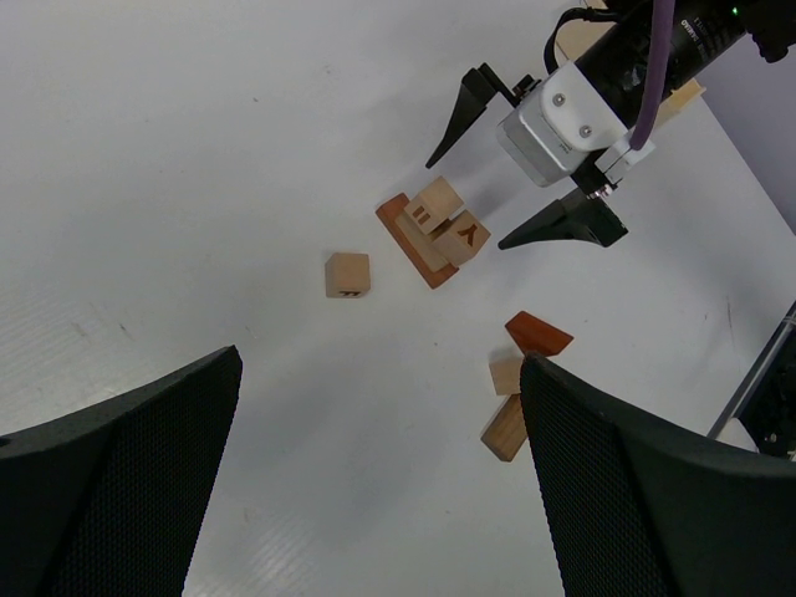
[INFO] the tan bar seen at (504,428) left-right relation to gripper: Right
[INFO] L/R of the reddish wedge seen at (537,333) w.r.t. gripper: Right
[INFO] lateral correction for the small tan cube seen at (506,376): Right 10.3 cm
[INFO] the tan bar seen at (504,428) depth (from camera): 43.1 cm
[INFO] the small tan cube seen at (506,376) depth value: 43.6 cm
